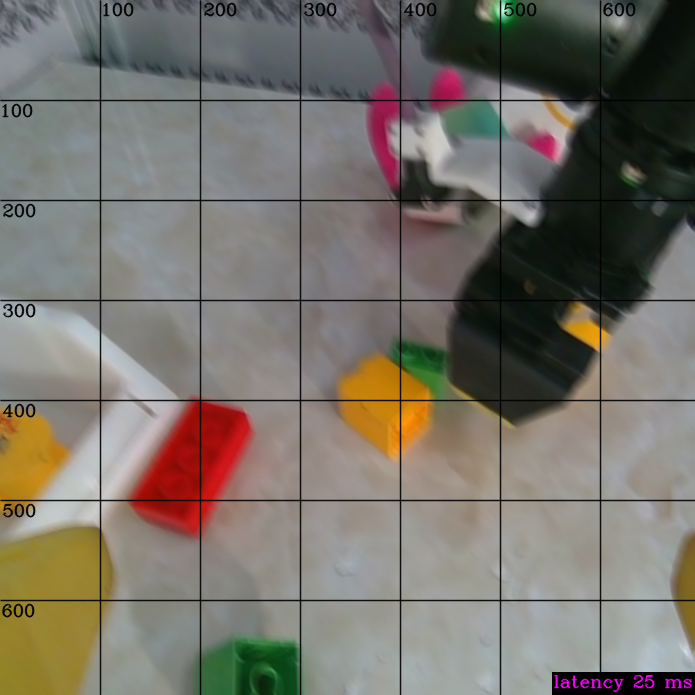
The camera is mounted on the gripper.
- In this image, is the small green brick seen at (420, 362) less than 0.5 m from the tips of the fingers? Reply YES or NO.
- YES.
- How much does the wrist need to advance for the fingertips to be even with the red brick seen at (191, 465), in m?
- Moving straight along its axis, the tool tip reaches the level of the red brick seen at (191, 465) after 0.159 m.
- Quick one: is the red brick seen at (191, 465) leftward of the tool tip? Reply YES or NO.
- YES.
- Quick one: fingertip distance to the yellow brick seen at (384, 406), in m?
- The gap from the gripper tips to the yellow brick seen at (384, 406) is around 0.197 m.
